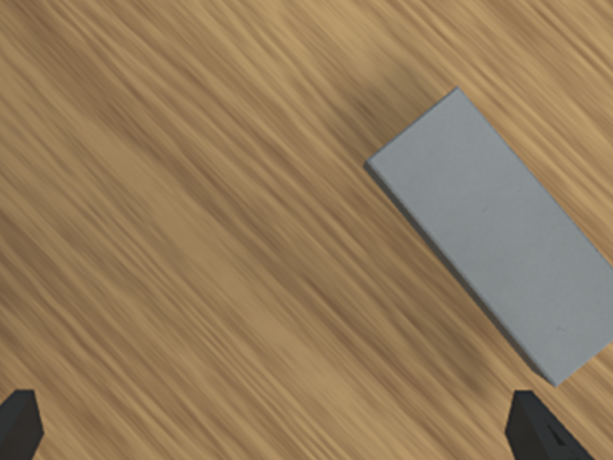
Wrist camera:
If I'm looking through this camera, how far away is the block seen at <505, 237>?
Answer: 0.130 m
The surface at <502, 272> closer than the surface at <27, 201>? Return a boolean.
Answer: true
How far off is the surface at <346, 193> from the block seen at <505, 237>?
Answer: 0.041 m
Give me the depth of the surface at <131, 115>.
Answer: 0.150 m
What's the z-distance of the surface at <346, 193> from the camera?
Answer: 0.147 m
